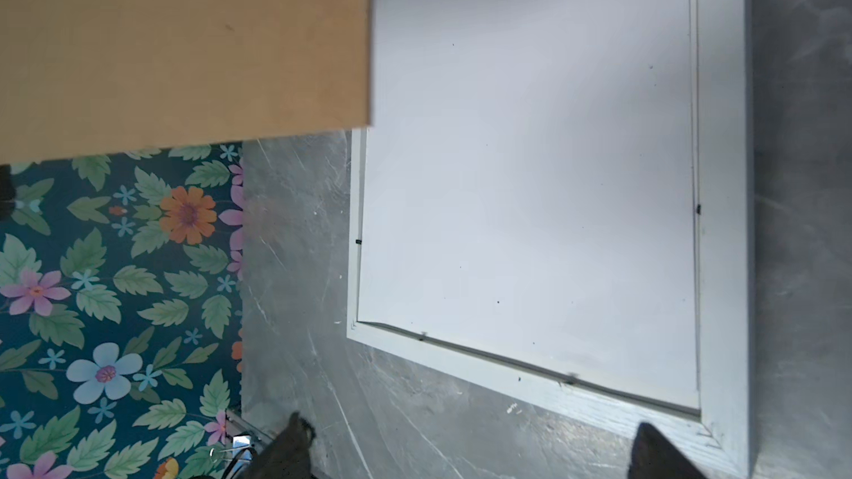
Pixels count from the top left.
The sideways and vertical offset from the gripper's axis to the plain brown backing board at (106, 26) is 4.7 inches left and 3.4 inches up.
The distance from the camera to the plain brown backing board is 4.9 inches.
